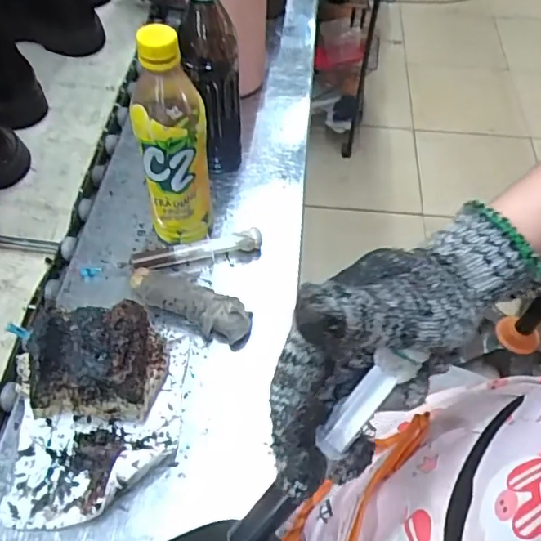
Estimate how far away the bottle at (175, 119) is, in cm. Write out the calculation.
Edges: (158, 23), (179, 243)
True span ≈ 19.8 cm
Apparent span = sqrt((179 - 158)^2 + (243 - 23)^2) = 221 px
Focal length ≈ 530 px
Distance = focal length * true span / apparent span = 530 * 19.8 / 221 = 47.5 cm
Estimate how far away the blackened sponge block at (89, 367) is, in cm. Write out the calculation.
Edges: (28, 360), (169, 360)
True span ≈ 11.1 cm
Apparent span = 169 - 28 = 141 px
Distance = focal length * true span / apparent span = 530 * 11.1 / 141 = 41.7 cm
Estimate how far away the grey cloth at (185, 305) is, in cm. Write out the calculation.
Edges: (132, 271), (250, 332)
True span ≈ 12.3 cm
Apparent span = sqrt((250 - 132)^2 + (332 - 271)^2) = 133 px
Distance = focal length * true span / apparent span = 530 * 12.3 / 133 = 49.0 cm
